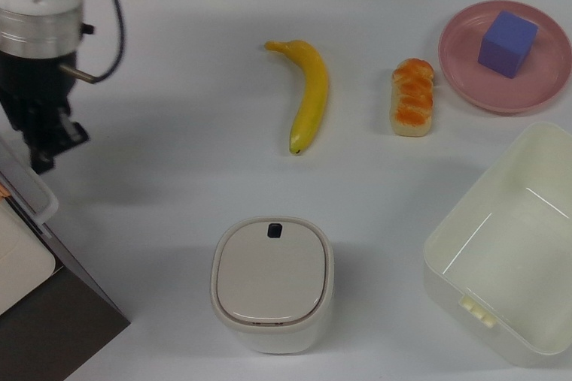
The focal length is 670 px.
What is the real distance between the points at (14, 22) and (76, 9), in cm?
5.2
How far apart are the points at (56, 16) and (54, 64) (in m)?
0.068
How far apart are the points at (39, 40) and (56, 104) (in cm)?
8.5
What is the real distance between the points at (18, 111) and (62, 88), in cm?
7.5
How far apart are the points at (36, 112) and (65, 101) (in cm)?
3.2
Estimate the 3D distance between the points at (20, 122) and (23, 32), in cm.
14.6
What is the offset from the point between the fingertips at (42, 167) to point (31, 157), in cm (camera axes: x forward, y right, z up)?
-2.1, -0.1, 1.0
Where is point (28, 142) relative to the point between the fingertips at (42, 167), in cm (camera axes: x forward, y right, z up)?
-3.7, 0.4, 2.5
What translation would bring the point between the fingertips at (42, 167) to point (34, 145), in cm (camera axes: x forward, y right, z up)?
-4.1, 1.1, 2.2
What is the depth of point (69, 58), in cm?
64.1
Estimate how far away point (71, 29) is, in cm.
61.0
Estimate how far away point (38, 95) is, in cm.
64.3
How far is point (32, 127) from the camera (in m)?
0.688
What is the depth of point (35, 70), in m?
0.622
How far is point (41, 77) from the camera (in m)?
0.631
